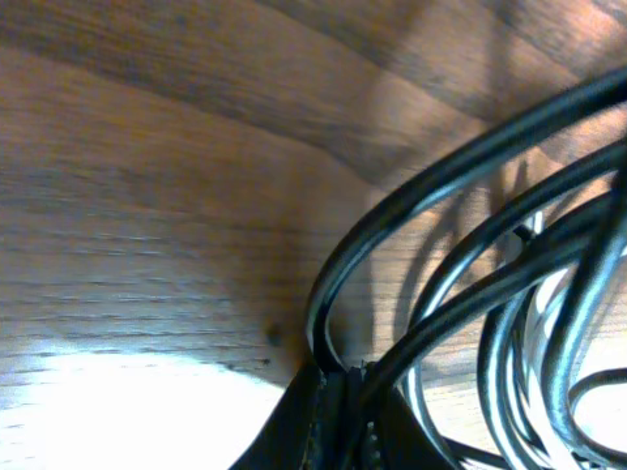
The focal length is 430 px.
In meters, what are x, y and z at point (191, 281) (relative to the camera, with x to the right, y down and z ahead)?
(-0.020, 0.008, 0.070)

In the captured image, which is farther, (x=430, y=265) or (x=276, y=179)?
(x=430, y=265)

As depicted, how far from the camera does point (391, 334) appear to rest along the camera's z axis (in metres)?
0.097

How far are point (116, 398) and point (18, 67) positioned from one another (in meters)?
0.057

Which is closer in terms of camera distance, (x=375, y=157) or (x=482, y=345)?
(x=375, y=157)

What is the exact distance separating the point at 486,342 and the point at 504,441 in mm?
38

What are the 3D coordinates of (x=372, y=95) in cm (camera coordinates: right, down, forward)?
(0.9, -2.1, 6.4)

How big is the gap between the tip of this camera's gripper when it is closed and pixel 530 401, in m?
0.061

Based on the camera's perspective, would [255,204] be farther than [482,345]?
No

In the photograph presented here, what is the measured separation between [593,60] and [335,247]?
6.0 centimetres

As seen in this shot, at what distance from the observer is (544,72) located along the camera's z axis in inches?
2.86

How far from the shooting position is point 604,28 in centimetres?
7.2

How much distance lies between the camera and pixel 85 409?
7.7 cm

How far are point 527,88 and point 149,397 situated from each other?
9.0 cm

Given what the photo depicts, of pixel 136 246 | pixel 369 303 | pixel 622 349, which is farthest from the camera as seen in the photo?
pixel 622 349

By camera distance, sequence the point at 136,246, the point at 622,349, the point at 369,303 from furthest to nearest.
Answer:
the point at 622,349 > the point at 369,303 > the point at 136,246

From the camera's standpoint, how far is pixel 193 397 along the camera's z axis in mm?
85

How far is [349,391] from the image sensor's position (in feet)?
0.276

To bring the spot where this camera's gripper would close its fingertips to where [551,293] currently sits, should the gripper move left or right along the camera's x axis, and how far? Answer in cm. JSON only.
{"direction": "right", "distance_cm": 5.4}

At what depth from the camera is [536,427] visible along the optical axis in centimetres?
12.0

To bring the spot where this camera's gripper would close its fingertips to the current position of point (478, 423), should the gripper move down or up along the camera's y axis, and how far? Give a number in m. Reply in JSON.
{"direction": "down", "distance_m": 0.025}

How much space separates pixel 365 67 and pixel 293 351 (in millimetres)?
57

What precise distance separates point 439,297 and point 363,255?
0.075 ft

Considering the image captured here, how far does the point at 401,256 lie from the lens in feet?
0.280

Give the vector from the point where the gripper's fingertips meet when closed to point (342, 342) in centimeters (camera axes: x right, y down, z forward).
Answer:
(0.1, -1.1, -0.3)

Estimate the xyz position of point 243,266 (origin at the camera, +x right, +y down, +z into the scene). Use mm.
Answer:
(-12, 5, 73)

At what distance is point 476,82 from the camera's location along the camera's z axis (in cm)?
6.9
